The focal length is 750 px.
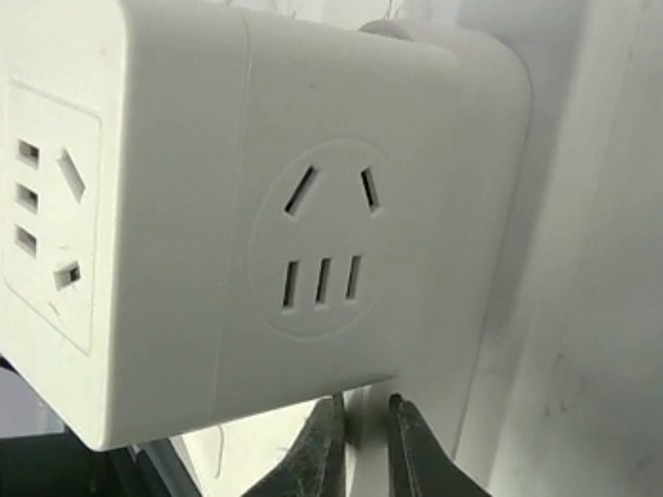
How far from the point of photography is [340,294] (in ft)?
0.40

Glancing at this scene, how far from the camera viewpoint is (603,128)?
0.432ft

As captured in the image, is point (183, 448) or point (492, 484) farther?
point (183, 448)

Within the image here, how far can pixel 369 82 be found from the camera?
0.11 m

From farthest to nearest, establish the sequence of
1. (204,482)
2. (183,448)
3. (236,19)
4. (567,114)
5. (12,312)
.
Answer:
(183,448)
(204,482)
(567,114)
(12,312)
(236,19)

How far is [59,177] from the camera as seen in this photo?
0.10m

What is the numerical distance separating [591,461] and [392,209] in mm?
59

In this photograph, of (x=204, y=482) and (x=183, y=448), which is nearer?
(x=204, y=482)

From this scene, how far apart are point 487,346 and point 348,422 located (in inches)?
1.40

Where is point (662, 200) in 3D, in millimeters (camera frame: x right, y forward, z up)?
(55, 120, 8)

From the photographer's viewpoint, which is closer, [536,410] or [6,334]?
[6,334]

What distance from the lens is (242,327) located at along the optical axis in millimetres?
110

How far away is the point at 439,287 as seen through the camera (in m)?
0.15

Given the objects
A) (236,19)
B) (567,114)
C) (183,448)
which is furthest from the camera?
(183,448)

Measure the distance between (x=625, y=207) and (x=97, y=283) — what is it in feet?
0.28

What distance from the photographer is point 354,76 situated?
108mm

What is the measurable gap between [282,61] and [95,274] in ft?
0.12

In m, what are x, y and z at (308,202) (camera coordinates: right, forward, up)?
(-0.003, 0.110, 0.007)

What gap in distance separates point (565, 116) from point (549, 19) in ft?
0.07

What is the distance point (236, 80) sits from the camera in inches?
3.76

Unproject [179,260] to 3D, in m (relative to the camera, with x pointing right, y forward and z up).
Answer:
(-0.020, 0.099, -0.002)

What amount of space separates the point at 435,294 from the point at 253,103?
6.3 centimetres

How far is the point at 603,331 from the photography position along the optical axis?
130mm
